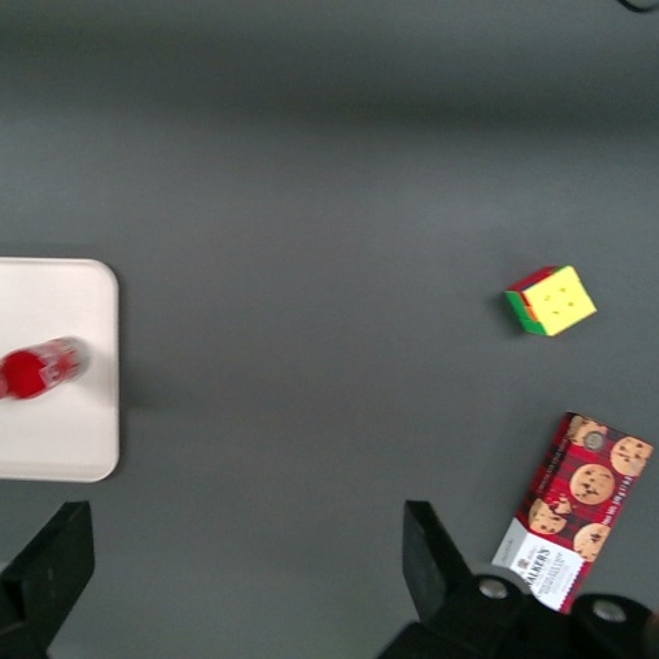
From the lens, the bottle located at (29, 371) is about 495mm away.
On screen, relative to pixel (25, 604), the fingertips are higher.
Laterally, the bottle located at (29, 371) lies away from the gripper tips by 223mm to the left.
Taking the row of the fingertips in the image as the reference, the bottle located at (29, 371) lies above it.
